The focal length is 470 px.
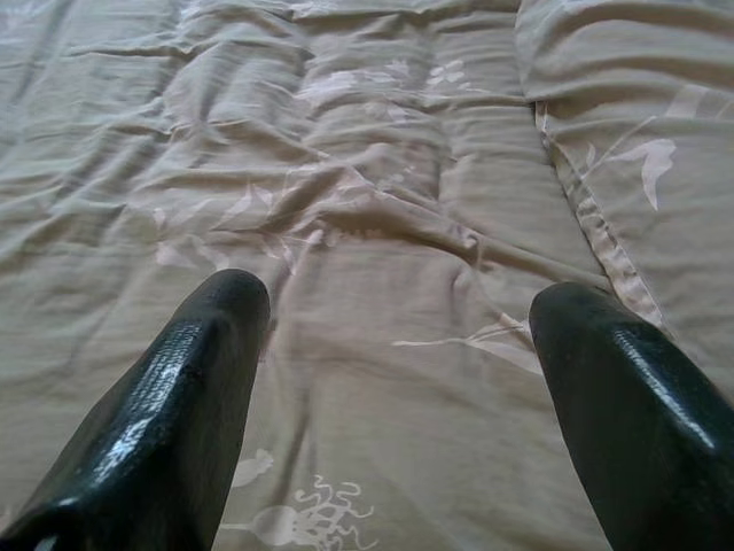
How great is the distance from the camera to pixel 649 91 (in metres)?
0.35

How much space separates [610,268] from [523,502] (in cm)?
18.7

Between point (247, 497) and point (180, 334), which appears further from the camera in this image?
point (247, 497)

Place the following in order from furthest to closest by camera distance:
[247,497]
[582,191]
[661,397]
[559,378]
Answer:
[582,191], [247,497], [559,378], [661,397]

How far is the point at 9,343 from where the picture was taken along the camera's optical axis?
13.42 inches

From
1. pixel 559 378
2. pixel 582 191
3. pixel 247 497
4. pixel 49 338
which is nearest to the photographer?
pixel 559 378

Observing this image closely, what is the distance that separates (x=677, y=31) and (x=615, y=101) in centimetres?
7.9

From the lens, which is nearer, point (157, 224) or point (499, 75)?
point (157, 224)

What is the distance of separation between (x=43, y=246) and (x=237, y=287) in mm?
385

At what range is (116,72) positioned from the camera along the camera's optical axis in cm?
51.5

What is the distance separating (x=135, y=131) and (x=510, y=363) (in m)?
0.42

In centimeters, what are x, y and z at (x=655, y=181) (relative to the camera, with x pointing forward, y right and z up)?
(33.1, 21.2, 6.7)

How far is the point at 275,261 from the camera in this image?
0.39 meters

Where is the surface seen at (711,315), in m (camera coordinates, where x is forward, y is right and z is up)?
(0.277, 0.212, -0.026)

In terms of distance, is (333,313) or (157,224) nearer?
(333,313)

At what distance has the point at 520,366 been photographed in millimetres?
333

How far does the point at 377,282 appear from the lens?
375mm

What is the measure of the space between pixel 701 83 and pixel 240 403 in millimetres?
414

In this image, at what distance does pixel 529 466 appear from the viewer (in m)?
0.30

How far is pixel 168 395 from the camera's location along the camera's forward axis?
0.06m

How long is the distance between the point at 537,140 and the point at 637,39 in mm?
119

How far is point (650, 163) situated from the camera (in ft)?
1.11

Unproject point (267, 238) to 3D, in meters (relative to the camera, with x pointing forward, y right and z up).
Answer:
(0.396, -0.084, 0.030)
